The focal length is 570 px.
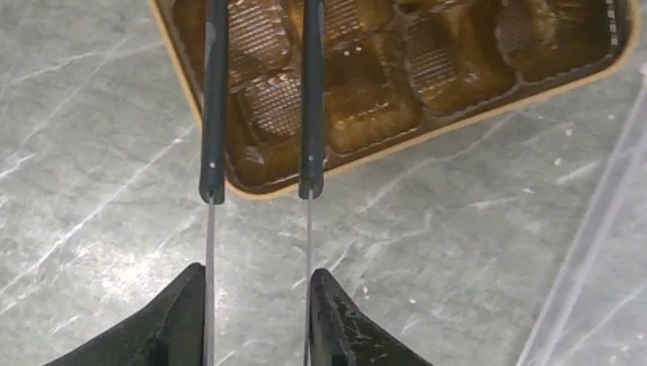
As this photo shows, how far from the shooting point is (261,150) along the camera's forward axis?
27.7 centimetres

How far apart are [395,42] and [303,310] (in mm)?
147

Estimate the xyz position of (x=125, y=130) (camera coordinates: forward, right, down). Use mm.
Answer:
(285, -102, -27)

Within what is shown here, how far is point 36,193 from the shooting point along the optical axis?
11.29 inches

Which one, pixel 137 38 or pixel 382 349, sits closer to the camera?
pixel 382 349

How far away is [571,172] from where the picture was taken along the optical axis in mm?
304

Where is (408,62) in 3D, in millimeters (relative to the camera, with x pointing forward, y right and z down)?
(279, 40, -58)

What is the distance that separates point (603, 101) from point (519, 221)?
0.073 metres

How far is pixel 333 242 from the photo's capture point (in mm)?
302

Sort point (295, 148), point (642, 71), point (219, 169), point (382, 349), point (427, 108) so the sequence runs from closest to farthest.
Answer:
point (382, 349) → point (219, 169) → point (427, 108) → point (295, 148) → point (642, 71)

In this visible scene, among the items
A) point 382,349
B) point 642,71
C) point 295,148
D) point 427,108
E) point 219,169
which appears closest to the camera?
point 382,349

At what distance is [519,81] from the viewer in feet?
0.802

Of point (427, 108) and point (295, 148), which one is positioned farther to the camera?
point (295, 148)

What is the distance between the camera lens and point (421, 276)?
30.8cm

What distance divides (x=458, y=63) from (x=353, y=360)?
220 mm

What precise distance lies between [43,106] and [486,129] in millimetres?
226

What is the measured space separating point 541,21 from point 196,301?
23.5 cm

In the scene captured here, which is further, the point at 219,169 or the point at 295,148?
the point at 295,148

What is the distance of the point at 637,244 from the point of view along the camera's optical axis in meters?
0.313

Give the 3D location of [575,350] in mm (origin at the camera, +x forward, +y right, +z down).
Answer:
(321, 140, 94)

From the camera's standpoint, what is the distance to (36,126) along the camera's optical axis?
0.281 m

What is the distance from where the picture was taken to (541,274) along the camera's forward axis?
0.312 meters

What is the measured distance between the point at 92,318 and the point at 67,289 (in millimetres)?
21
